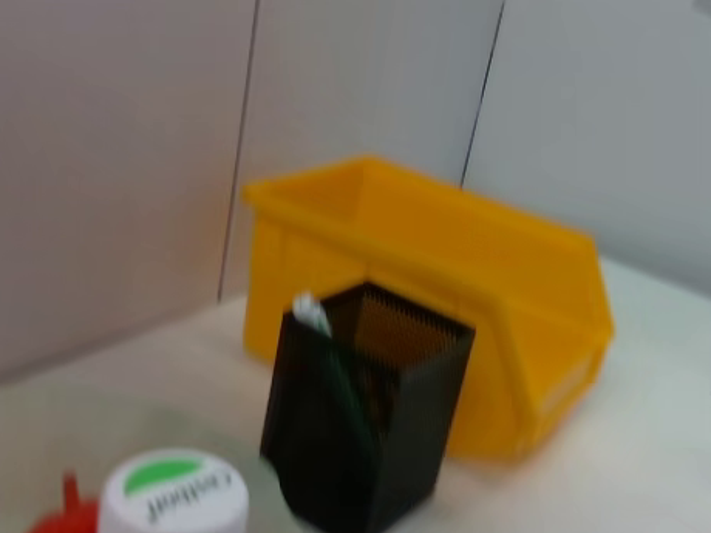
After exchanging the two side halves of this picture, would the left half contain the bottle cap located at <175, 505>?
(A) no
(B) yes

A

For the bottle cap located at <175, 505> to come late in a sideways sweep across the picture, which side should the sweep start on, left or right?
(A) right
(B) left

A

